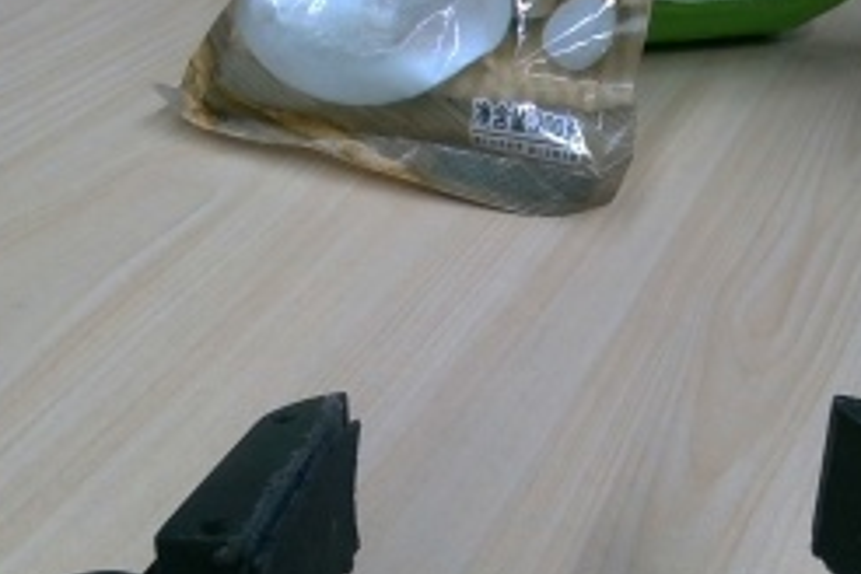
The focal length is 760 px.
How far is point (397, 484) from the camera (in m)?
0.173
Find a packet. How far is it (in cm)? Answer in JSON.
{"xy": [453, 82], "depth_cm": 21.7}
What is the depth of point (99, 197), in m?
0.219
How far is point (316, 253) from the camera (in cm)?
21.3
